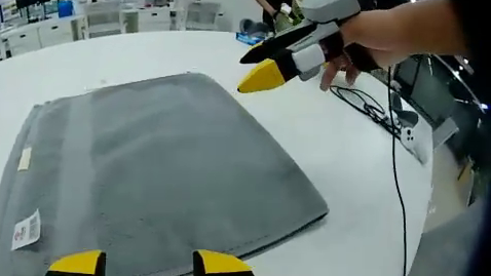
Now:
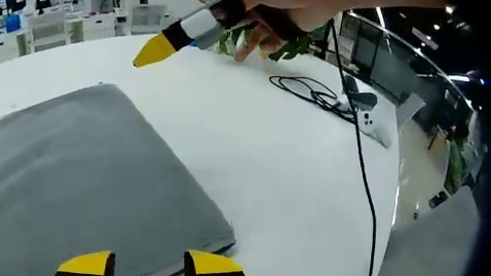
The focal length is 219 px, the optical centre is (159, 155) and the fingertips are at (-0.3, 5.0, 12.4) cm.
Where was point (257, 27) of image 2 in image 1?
[340, 56]
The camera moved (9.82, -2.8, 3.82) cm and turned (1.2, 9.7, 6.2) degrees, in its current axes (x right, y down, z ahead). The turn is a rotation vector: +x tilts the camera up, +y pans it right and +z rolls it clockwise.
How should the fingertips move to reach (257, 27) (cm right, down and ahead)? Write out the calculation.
Same point in image 1: (340, 56)
Lens distortion: too large to triangulate
Depth ~ 20.9 cm
Right of the camera ~ 11.7 cm
Down from the camera ~ -15.4 cm
From the fingertips = (right, down, depth) - fingertips = (11.7, -15.4, 20.9) - (-0.3, 5.0, 12.4) = (12.0, -20.4, 8.5) cm
Between the fingers? no
